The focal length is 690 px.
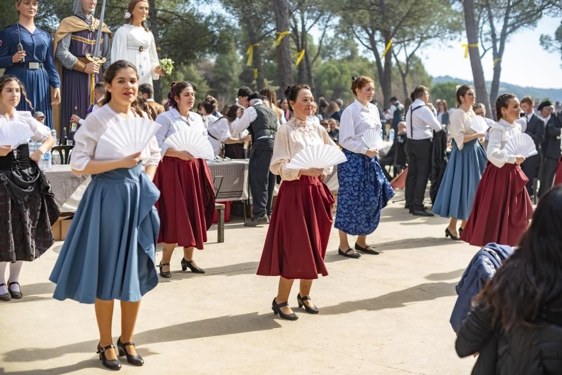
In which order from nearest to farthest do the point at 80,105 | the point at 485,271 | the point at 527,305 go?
the point at 527,305, the point at 485,271, the point at 80,105

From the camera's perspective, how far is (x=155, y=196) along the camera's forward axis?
3.84 metres

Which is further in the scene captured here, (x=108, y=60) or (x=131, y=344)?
(x=108, y=60)

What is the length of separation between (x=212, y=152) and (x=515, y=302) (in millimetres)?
4113

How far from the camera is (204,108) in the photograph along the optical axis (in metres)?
10.5

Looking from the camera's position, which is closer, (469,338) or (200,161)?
(469,338)

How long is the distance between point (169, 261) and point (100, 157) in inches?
97.2

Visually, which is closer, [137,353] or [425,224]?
[137,353]

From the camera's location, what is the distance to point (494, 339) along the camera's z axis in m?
2.31

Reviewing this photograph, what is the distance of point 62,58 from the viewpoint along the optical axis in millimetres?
8242

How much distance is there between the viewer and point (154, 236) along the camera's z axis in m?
3.96

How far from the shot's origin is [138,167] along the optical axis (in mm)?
3836

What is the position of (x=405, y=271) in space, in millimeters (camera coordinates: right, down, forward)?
(1166, 790, 6445)

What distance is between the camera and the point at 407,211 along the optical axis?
10.3m

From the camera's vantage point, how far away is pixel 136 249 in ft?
12.3

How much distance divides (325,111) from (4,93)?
11705mm

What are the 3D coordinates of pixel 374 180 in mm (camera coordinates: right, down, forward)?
(946, -68, 6957)

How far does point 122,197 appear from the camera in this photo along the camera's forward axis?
3736 mm

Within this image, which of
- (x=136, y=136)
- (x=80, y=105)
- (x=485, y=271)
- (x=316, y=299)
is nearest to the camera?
(x=485, y=271)

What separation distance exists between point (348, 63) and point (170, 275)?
45813 mm

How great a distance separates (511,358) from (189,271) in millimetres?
4362

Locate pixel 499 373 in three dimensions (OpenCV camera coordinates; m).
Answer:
(0.73, 0.62, 2.30)

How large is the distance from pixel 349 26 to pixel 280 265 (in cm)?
2431
